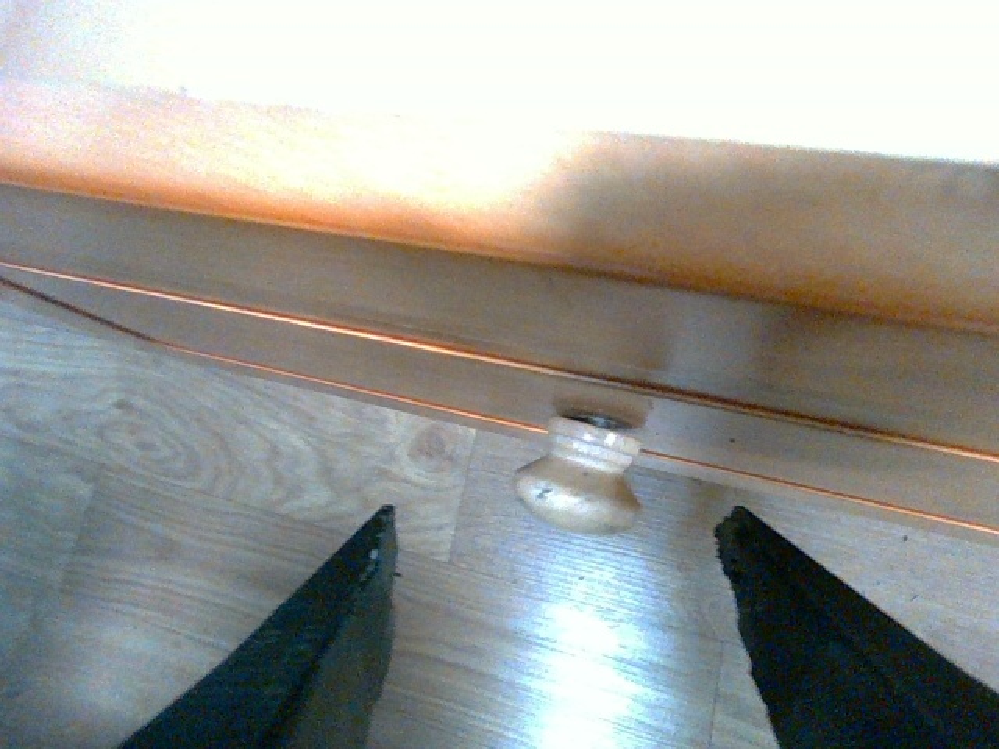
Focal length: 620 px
1. Hey, how wide's the round knob located at x=579, y=476? In m, please. A rough figure will do. Reply in plain English.
For the round knob located at x=579, y=476, the width is 0.02 m.
2. Say the depth of the round knob located at x=579, y=476. In m, please. A rough figure will do. Reply in plain English.
The picture puts the round knob located at x=579, y=476 at a depth of 0.11 m.
